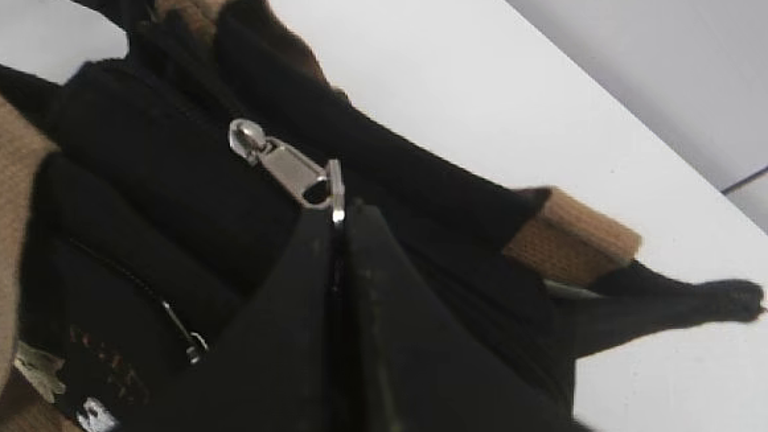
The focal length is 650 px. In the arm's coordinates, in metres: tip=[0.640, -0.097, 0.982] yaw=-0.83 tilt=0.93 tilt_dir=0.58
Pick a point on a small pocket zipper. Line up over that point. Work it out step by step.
Small pocket zipper: pixel (180, 330)
Going straight down, the gripper lands at: (241, 388)
Offset right in the picture ≈ -0.029 m
Offset up in the picture ≈ -0.002 m
Picture right, in the arm's axes = (cos(yaw), sin(yaw)) = (cos(-0.83), sin(-0.83)) = (0.675, -0.738)
Picture up, in the arm's axes = (-sin(yaw), cos(yaw)) = (0.738, 0.675)
Move = offset right * picture right + offset up * picture up = -0.029 * (0.675, -0.738) + (-0.002) * (0.738, 0.675) = (-0.021, 0.020) m
New position = tip + move = (0.640, -0.097) + (-0.021, 0.020) = (0.619, -0.077) m
Length of the move = sqrt((-0.021)^2 + 0.020^2) = 0.029 m
Lined up to begin with (within 0.02 m)? 0.029 >= 0.02, so no
